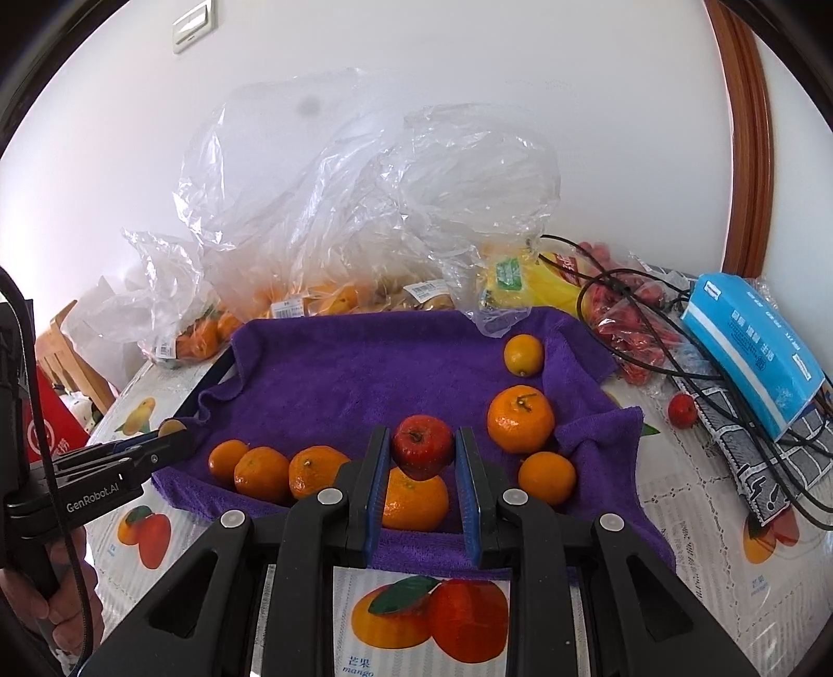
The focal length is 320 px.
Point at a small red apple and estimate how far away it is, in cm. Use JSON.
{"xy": [423, 447], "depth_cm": 10.2}
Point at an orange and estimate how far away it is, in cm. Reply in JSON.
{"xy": [414, 503], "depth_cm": 15.4}
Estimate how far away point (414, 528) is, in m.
0.150
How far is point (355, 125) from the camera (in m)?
0.219
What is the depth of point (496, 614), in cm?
12.2
